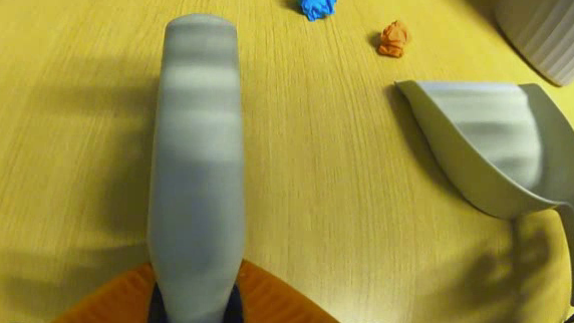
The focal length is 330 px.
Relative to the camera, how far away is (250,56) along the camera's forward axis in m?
0.238

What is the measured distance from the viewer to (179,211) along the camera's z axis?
4.26 inches

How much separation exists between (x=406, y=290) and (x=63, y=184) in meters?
0.232

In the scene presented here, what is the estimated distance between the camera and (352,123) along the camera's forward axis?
0.232 m

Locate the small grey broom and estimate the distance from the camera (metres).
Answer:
[196,150], 0.116 metres

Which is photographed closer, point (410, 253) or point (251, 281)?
point (251, 281)

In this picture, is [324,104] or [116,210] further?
[324,104]

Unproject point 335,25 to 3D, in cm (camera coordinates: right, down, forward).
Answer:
(5.4, -14.2, 28.1)

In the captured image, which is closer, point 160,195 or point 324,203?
point 160,195

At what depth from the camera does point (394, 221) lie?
208 mm

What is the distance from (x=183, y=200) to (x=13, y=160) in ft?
0.466

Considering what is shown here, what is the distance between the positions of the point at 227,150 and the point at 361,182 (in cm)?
12.0

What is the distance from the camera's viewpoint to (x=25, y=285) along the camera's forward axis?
12.6 centimetres

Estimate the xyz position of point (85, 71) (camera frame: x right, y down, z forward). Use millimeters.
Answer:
(-146, -74, 193)

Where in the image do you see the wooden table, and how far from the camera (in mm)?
[0, 150], 150 mm

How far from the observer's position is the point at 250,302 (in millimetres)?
110

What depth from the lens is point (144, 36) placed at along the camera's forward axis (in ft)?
0.720

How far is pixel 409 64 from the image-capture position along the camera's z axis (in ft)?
0.904

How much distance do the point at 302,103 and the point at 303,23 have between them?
0.104 meters

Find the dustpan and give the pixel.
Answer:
(498, 145)
